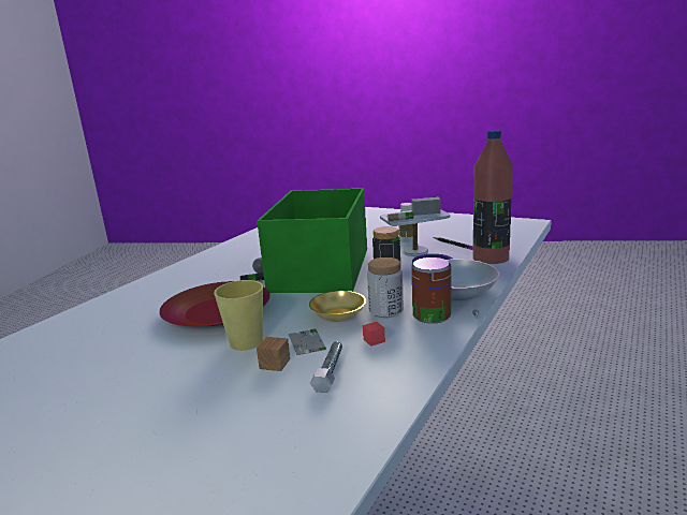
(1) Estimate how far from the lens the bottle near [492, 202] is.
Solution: 48.1 inches from the camera.
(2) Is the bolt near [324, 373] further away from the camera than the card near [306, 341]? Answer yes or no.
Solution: no
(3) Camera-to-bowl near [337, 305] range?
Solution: It's about 42.8 inches away.
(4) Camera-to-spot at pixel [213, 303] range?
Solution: Its depth is about 45.3 inches.
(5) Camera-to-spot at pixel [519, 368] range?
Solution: It's roughly 81.8 inches from the lens.
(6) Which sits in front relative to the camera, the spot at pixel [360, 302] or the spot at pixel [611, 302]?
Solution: That's the spot at pixel [360, 302].
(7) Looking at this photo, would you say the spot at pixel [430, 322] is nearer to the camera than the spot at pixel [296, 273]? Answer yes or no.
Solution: yes
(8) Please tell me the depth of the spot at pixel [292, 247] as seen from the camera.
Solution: About 45.2 inches from the camera.
